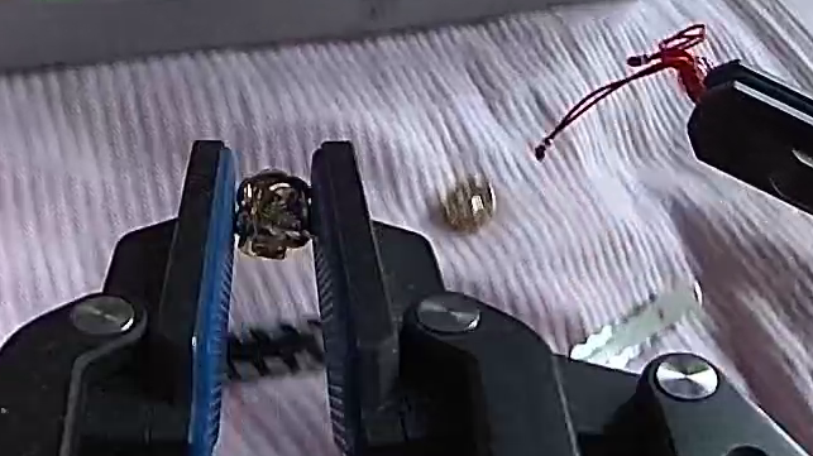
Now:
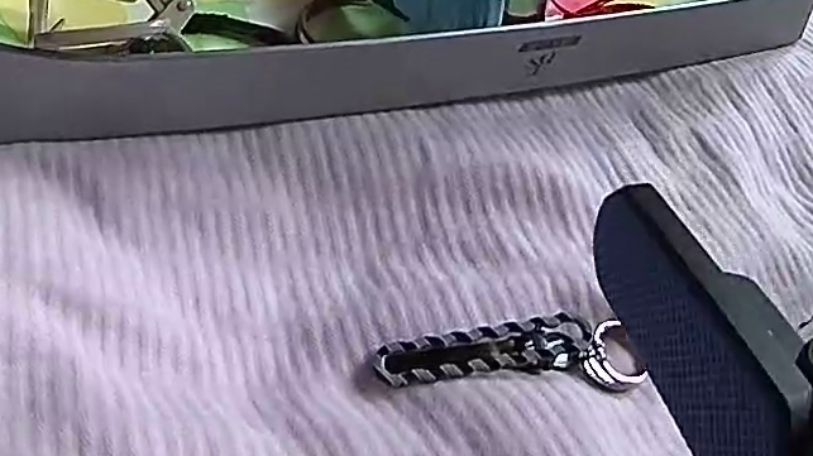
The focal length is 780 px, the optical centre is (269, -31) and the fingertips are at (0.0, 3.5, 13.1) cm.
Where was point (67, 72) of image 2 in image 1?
out of view
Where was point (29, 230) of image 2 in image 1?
out of view
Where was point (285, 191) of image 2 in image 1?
[90, 149]
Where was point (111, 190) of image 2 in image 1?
out of view
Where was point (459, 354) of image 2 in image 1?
[284, 347]
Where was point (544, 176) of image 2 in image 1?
[375, 136]
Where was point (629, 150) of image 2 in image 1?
[464, 109]
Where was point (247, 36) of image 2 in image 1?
out of view
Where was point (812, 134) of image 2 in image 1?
[650, 100]
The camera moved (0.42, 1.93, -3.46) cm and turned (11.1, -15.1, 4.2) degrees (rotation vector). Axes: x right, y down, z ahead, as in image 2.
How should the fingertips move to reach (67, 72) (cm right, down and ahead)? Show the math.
In image 1: out of view, so can't triangulate
Depth ≈ 20.0 cm
Right of the camera = (x − centre x) × depth / focal length = (67 − 269) × 20.0 / 780 = -5.2 cm
Down from the camera = (y − centre y) × depth / focal length = (72 − (-31)) × 20.0 / 780 = 2.6 cm
From the fingertips = (right, down, depth) − fingertips = (-5.2, 2.6, 20.0) − (0.0, 3.5, 13.1) = (-5.2, -0.9, 6.9) cm
Between the fingers? no
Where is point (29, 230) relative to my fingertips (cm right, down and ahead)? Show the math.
In image 1: out of view, so can't triangulate
Depth ≈ 17.7 cm
Right of the camera ≈ -5.9 cm
Down from the camera ≈ 6.4 cm
From the fingertips = (right, down, depth) − fingertips = (-5.9, 6.4, 17.7) − (0.0, 3.5, 13.1) = (-5.9, 2.9, 4.6) cm
Between the fingers? no
